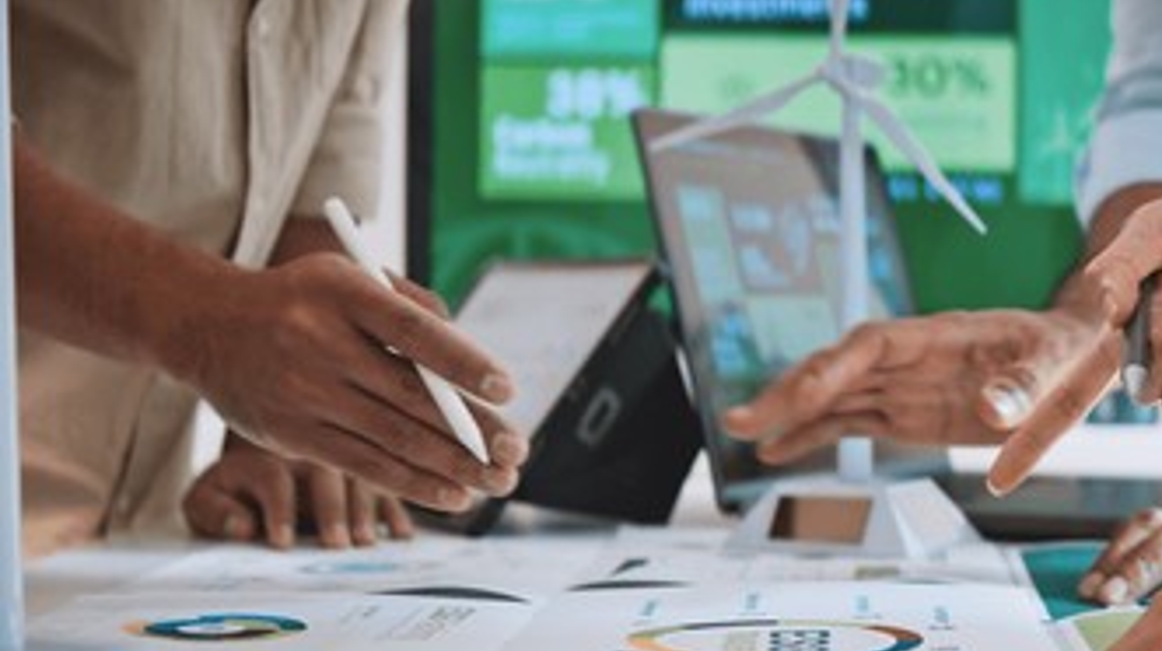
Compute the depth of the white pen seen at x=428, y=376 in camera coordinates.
117 centimetres

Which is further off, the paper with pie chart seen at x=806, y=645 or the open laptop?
the open laptop

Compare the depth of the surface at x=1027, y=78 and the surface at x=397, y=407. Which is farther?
the surface at x=1027, y=78

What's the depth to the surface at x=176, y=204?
155 centimetres

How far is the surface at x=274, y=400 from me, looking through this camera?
123 centimetres

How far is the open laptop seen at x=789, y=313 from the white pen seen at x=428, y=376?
52 centimetres

